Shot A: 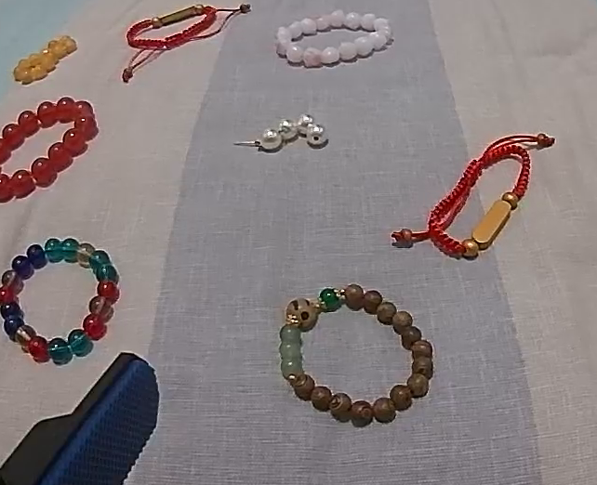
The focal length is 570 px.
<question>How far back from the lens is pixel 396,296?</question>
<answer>about 23.7 cm</answer>
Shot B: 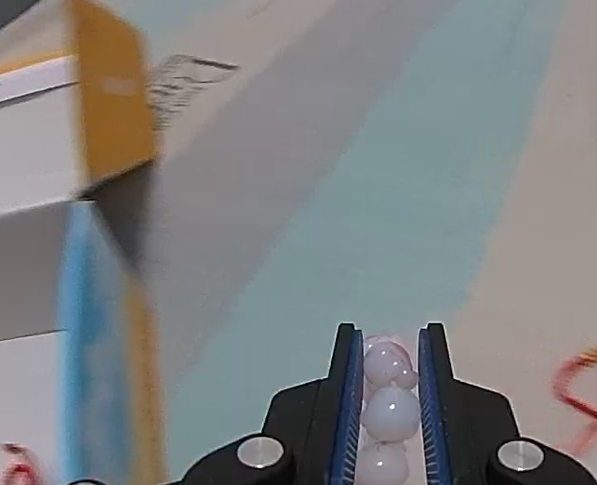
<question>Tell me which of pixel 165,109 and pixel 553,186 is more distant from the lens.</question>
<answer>pixel 165,109</answer>
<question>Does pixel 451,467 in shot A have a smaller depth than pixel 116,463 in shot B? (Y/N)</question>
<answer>Y</answer>
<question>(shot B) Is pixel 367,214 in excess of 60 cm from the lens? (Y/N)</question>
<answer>N</answer>
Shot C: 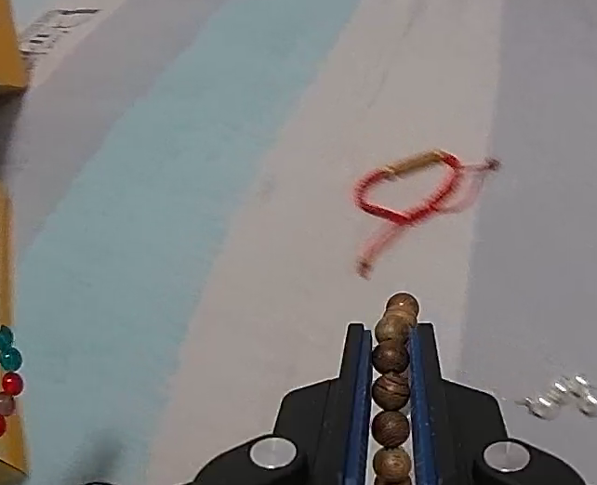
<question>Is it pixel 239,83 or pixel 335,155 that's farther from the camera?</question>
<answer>pixel 239,83</answer>
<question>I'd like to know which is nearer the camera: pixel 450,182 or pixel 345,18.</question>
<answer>pixel 450,182</answer>
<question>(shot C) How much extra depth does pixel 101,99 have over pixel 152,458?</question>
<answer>about 21.9 cm</answer>
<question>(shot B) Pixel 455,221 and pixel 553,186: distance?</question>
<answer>about 9.8 cm</answer>
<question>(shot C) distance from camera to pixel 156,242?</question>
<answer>about 37.3 cm</answer>
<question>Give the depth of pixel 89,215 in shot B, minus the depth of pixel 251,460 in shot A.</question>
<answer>11.7 cm</answer>
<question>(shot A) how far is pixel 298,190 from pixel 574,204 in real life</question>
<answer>about 13.8 cm</answer>
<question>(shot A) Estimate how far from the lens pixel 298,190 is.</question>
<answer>about 28.2 cm</answer>
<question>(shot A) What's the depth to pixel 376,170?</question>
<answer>about 28.8 cm</answer>
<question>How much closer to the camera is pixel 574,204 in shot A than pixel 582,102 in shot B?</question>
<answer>25.9 cm</answer>
